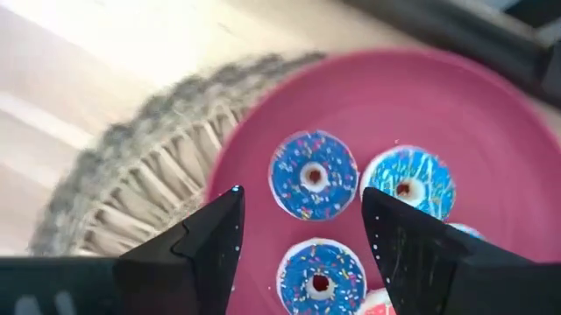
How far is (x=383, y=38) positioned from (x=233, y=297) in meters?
0.180

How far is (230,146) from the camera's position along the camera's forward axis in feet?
0.486

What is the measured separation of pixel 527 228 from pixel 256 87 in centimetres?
17.0

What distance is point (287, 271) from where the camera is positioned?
157 mm

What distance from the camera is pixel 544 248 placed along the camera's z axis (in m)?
0.149

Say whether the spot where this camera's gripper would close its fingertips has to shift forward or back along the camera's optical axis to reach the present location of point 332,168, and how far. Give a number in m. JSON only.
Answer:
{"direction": "forward", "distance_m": 0.045}

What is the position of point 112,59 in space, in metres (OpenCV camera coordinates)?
(-0.109, -0.063, 0.183)

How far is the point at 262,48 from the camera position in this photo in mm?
180

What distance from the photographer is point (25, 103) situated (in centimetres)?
18.5

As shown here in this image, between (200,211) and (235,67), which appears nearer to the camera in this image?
(200,211)

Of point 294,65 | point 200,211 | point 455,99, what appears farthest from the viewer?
point 294,65

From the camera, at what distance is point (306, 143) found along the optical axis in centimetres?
15.6

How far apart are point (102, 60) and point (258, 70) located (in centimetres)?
10.3

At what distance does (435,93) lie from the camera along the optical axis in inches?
5.99

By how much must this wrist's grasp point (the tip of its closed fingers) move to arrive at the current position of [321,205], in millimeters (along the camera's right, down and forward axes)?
(13, 8, 46)

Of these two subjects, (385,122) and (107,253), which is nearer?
(385,122)

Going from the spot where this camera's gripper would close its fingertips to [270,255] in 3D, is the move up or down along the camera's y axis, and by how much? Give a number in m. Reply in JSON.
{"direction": "down", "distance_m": 0.040}

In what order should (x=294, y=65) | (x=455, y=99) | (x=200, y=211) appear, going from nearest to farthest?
(x=200, y=211), (x=455, y=99), (x=294, y=65)

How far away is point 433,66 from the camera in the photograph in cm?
14.8

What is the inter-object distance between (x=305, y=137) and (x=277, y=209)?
0.150 ft

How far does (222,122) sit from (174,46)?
0.059m

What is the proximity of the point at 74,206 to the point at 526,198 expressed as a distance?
0.265 metres

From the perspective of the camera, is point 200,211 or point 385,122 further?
point 385,122

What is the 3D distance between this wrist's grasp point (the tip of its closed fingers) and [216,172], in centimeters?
5.9

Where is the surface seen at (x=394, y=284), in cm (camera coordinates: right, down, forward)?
(3.4, 3.8, 8.3)

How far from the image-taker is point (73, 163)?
186 mm

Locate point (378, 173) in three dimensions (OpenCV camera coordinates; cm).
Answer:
(5.3, 0.9, 15.1)
